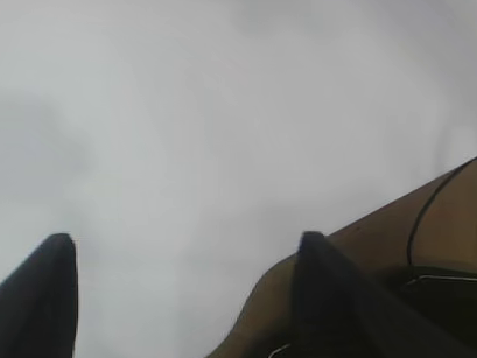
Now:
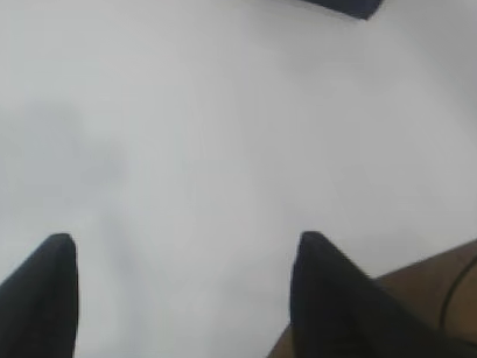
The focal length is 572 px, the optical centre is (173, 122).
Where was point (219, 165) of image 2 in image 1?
[176, 138]
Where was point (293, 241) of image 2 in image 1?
[256, 206]
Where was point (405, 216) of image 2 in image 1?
[363, 167]
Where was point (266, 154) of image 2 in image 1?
[221, 122]
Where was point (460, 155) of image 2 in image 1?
[411, 101]
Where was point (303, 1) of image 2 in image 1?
out of view
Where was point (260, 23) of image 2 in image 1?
out of view
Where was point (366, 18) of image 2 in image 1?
out of view
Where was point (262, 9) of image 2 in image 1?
out of view
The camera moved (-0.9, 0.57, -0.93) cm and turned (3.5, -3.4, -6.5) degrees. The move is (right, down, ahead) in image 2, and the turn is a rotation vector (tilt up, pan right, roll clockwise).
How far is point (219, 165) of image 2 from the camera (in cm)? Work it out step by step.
Same point in image 1: (176, 138)
Lens distortion: small
Corrected for the turn = (176, 138) rotated by (-3.5, 3.4, 6.5) degrees = (206, 175)
Shift in x = 206 - 219 = -13 px
Pixels from centre = 206 - 173 = 33 px
Depth = (focal length · move right - pixels from centre · move ahead) / shift = (572 · (-0.9) - 33 · (-0.93)) / (-13) = (-514.8 - (-30.69)) / (-13) = -484.11 / (-13) = 37.2 cm
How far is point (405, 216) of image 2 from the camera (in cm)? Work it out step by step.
Same point in image 1: (363, 167)
Lens distortion: small
Corrected for the turn = (363, 167) rotated by (-3.5, 3.4, 6.5) degrees = (395, 228)
Shift in y = 228 - 216 = 12 px
Pixels from centre = 228 - 122 = 106 px
Depth = (focal length · move down - pixels from centre · move ahead) / shift = (572 · 0.57 - 106 · (-0.93)) / 12 = (326.04 - (-98.58)) / 12 = 424.62 / 12 = 35.4 cm
